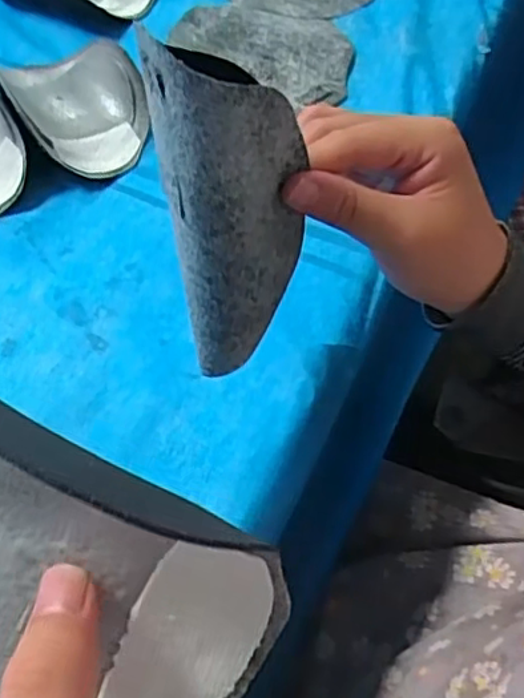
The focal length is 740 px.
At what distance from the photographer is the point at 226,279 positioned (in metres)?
0.296

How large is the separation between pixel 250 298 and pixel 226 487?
0.122m

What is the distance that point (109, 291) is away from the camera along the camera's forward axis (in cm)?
45.3

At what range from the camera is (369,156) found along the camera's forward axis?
30.6 cm

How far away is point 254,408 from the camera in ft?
1.356

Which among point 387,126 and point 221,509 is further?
point 221,509

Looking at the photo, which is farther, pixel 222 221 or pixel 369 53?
pixel 369 53

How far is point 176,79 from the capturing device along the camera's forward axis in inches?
9.34

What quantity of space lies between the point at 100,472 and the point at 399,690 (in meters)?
0.348

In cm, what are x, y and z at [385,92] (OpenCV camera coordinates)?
(9.3, -19.5, 55.7)

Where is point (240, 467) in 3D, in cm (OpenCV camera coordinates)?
(-1.2, 6.1, 39.8)

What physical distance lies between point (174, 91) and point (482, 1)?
18.39 inches

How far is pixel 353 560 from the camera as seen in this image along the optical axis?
591 mm

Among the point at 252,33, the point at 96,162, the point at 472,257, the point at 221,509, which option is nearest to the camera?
the point at 472,257

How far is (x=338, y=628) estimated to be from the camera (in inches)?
21.89

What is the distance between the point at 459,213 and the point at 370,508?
34.3cm

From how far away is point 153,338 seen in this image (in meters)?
0.437

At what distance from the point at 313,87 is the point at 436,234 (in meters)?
0.278

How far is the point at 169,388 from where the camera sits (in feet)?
1.368

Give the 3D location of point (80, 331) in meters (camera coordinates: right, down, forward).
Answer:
(-0.108, -0.010, 0.438)

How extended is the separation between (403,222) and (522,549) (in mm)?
290

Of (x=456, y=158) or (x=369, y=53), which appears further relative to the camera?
(x=369, y=53)

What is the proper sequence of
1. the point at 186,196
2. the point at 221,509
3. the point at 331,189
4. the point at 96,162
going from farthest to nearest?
the point at 96,162 → the point at 221,509 → the point at 331,189 → the point at 186,196
